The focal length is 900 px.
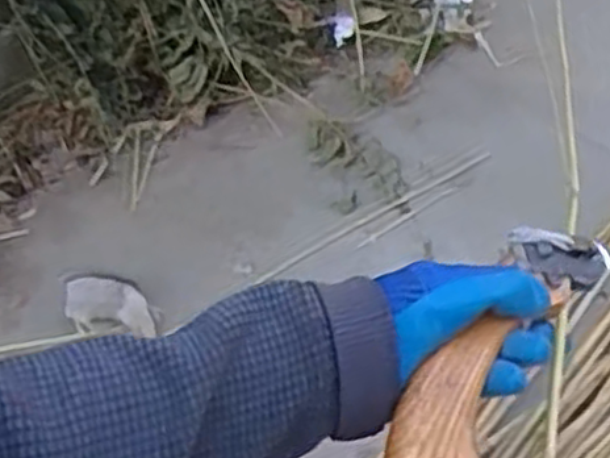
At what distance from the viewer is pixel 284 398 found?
42.6cm

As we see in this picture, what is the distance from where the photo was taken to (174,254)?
1.331m

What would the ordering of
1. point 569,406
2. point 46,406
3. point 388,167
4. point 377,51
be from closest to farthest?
1. point 46,406
2. point 569,406
3. point 388,167
4. point 377,51

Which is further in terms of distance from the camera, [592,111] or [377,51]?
[377,51]

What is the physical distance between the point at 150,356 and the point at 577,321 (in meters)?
0.889

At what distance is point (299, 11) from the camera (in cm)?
159.4

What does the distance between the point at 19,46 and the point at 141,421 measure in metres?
1.131

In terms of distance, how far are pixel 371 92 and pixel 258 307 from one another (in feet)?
3.719

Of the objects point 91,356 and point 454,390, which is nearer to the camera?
point 91,356

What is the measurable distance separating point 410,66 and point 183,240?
0.523 metres

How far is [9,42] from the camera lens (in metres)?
1.408

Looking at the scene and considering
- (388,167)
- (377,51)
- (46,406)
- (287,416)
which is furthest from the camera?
(377,51)

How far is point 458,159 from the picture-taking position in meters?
1.434

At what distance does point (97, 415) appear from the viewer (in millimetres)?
397

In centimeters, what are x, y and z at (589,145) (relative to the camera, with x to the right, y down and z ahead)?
(44.7, -13.1, 138.2)

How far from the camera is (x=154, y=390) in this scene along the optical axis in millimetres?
407

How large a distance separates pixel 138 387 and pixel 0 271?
94.9 centimetres

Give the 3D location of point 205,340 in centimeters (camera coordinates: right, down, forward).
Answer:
(-4.5, 5.0, 42.1)

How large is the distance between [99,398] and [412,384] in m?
0.150

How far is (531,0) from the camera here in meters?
1.694

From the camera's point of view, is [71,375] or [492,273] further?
[492,273]

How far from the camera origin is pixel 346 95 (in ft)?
5.142

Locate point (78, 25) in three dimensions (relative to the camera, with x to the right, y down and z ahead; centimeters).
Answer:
(-36.0, -32.5, 147.4)
